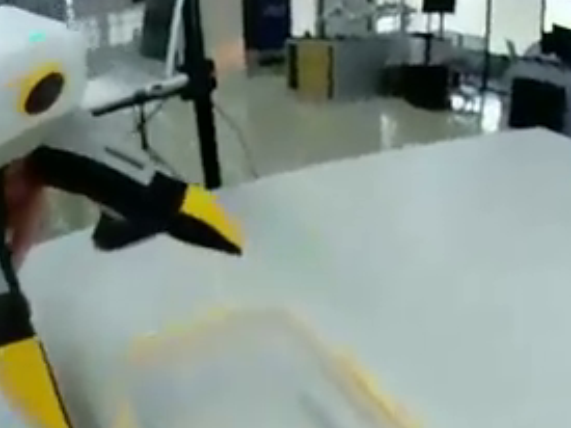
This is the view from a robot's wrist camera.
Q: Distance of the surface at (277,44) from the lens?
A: Relative to the camera, the surface at (277,44) sits at a depth of 518.9 cm.
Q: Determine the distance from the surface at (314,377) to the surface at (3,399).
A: The Euclidean distance from the surface at (314,377) to the surface at (3,399) measures 24.0 cm.
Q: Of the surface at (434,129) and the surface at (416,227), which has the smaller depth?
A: Weighing the surface at (434,129) against the surface at (416,227) for camera distance, the nearer is the surface at (416,227).
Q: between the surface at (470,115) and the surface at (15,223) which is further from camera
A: Of the pair the surface at (470,115) and the surface at (15,223), the one farther out is the surface at (470,115).
